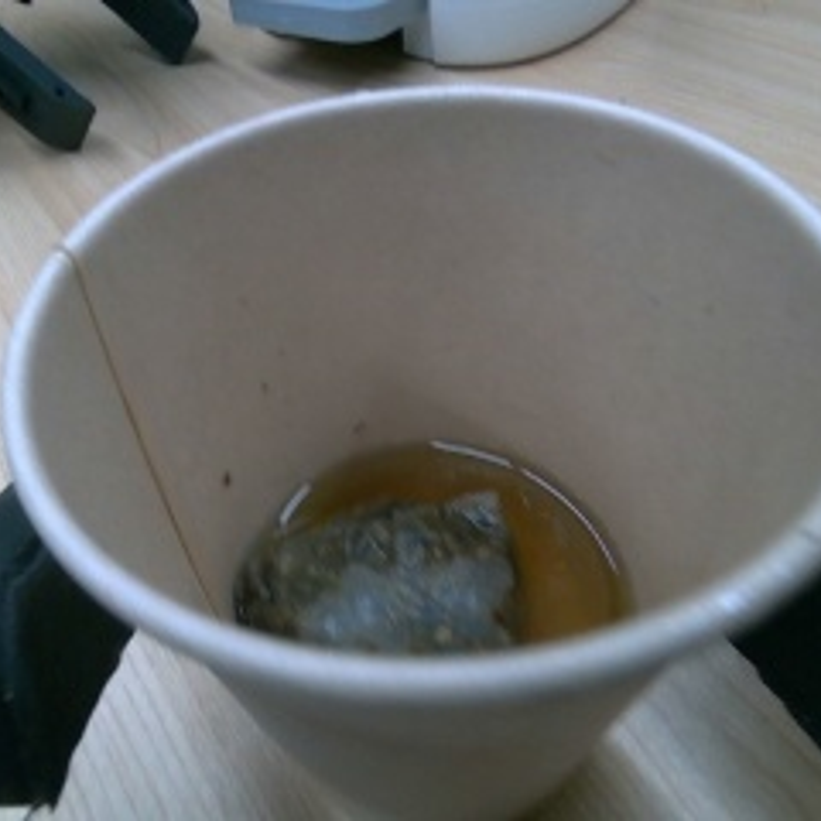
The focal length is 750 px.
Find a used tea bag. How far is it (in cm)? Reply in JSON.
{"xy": [388, 579], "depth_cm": 9.6}
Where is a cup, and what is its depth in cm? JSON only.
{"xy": [494, 268], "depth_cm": 10.2}
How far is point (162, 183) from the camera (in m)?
0.083
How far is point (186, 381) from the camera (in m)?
0.095
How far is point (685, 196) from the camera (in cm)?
8.0
